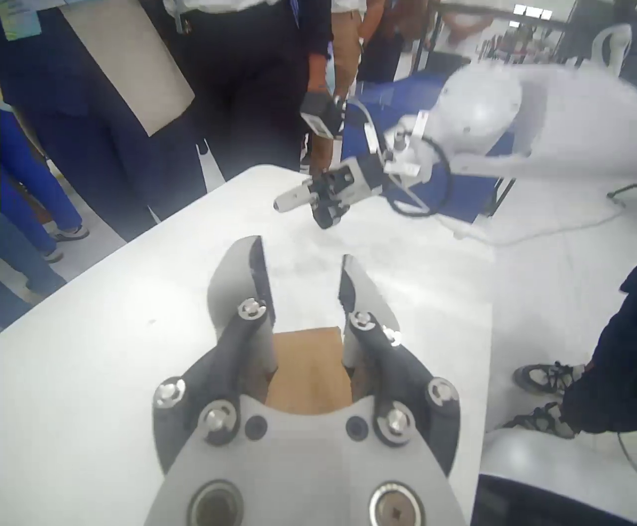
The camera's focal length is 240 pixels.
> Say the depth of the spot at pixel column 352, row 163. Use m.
Around 0.284 m.
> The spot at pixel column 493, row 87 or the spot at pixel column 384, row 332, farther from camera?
The spot at pixel column 493, row 87.
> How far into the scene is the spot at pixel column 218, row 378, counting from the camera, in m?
Around 0.067 m.
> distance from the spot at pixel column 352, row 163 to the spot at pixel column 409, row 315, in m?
Around 0.221 m.
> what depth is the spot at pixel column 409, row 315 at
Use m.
Around 0.338 m.
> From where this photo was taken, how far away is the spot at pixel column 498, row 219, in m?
Around 1.617 m.
